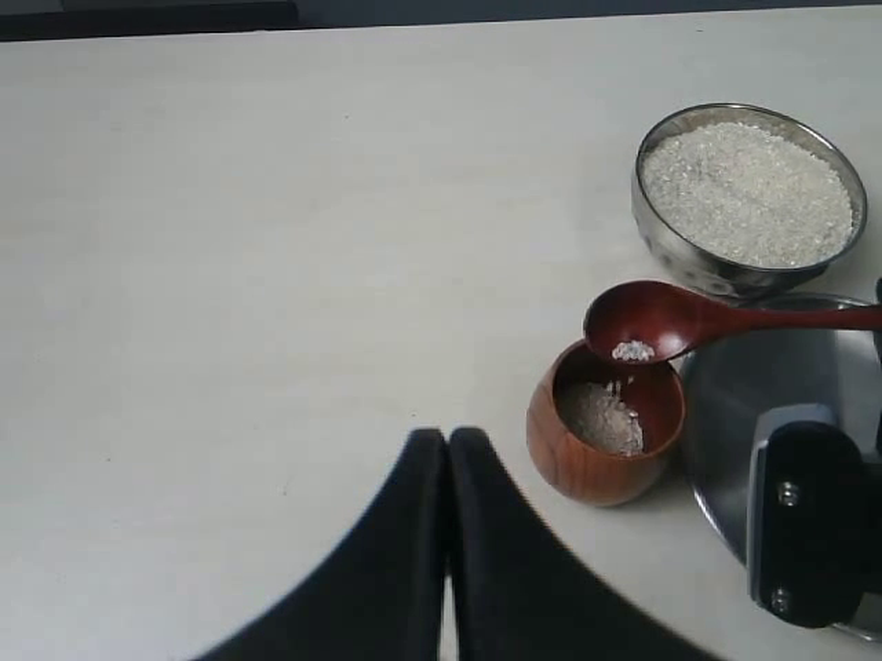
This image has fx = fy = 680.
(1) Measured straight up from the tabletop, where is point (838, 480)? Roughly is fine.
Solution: 14 cm
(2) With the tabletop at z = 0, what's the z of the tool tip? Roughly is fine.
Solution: 26 cm
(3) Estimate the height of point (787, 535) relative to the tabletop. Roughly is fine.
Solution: 12 cm
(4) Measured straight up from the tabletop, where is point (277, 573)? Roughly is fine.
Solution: 0 cm
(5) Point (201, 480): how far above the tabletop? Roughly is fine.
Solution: 0 cm
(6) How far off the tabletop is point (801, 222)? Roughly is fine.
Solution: 6 cm
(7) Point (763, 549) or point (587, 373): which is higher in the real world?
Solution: Point (763, 549)
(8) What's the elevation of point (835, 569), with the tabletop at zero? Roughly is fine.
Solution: 11 cm
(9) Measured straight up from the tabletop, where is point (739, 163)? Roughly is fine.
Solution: 5 cm
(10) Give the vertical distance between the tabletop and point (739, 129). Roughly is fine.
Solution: 6 cm
